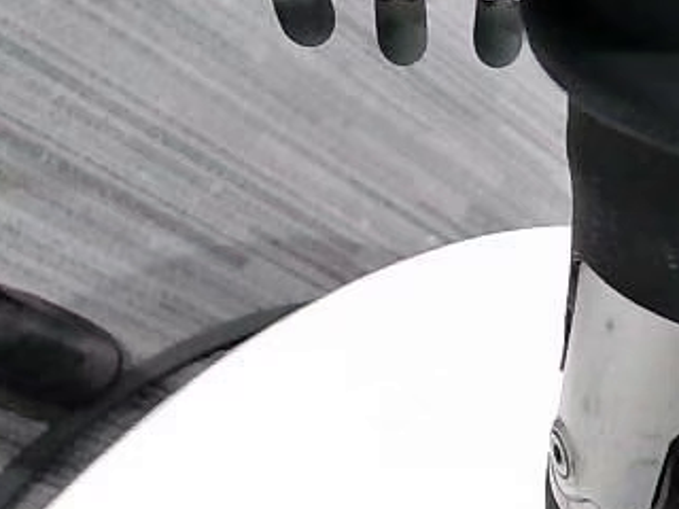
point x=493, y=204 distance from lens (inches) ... 31
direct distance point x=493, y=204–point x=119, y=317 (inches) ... 17
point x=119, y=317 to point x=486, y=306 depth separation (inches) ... 13
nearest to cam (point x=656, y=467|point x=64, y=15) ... point x=656, y=467
